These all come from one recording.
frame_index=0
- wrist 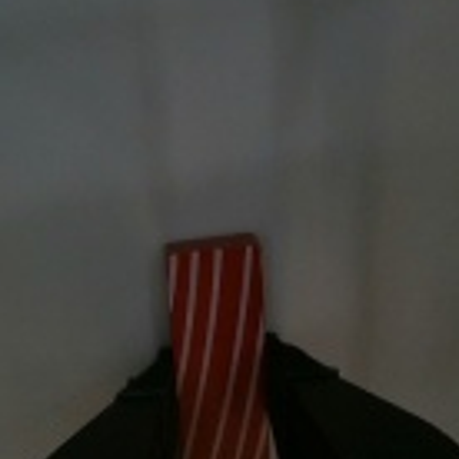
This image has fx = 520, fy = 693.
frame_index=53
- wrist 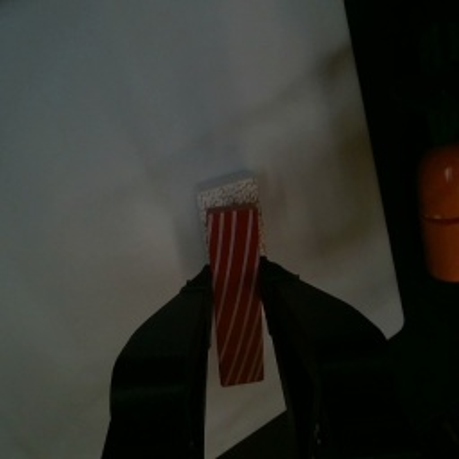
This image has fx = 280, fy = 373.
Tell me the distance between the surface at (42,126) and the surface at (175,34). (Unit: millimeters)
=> 81 millimeters
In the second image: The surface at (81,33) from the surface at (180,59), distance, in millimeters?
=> The distance is about 50 millimeters.
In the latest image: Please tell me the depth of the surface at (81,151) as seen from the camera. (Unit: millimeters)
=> It's roughly 154 millimeters from the lens.
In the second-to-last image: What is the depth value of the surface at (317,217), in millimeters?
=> About 123 millimeters.
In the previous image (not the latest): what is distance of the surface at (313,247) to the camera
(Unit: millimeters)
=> The depth is 125 millimeters.
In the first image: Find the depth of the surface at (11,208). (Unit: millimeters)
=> About 113 millimeters from the camera.
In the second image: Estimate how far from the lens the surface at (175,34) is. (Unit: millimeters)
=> About 148 millimeters.
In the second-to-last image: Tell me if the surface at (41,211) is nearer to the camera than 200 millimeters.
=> yes
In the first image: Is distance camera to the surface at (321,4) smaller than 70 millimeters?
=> no
